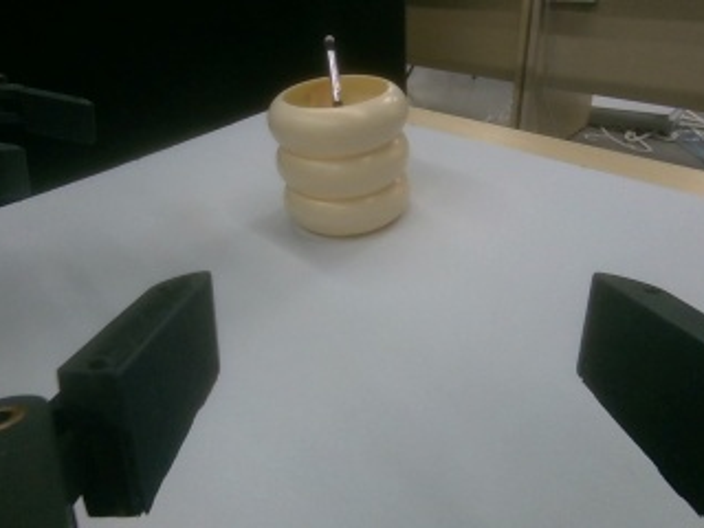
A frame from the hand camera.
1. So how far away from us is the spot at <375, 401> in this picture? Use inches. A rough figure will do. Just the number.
10
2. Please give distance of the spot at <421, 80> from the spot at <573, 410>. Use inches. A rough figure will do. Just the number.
116
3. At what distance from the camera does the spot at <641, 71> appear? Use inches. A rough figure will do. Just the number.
58
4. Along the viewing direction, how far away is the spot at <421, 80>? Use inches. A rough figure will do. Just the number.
114
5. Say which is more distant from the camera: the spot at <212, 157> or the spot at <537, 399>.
spot at <212, 157>
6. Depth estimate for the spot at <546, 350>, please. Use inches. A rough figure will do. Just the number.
10
